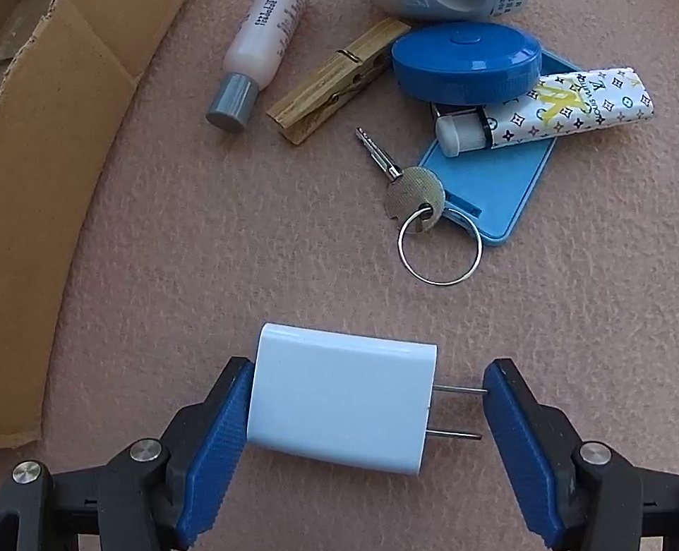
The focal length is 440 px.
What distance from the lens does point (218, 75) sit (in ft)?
0.514

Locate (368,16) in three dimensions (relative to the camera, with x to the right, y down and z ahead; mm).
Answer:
(10, -104, 154)

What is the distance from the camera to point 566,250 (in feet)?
0.419

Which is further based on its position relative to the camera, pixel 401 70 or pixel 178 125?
pixel 178 125

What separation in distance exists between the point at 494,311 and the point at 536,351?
19 mm

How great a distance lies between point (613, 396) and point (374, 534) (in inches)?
3.44

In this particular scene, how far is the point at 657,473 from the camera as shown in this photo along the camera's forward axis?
66mm

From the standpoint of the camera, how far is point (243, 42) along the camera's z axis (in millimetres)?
136

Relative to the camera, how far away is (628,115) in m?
0.118

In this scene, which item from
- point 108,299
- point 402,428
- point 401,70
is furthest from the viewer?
point 108,299

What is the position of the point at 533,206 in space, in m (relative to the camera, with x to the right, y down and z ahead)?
(0.063, -0.022, 0.132)

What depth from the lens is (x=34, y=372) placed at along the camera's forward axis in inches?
5.15

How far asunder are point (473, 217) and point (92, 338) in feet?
0.461

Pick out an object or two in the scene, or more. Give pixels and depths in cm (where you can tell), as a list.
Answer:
- blue card case [490,178]: 13.1 cm
- patterned lighter [551,111]: 12.0 cm
- pink bottle [265,45]: 13.7 cm
- blue tape measure [466,58]: 11.4 cm
- white wall charger [343,407]: 10.5 cm
- ring [416,199]

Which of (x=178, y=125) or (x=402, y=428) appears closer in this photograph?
(x=402, y=428)

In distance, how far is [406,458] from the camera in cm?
10.0

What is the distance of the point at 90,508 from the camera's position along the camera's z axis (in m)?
0.065

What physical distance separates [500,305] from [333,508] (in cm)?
8.2
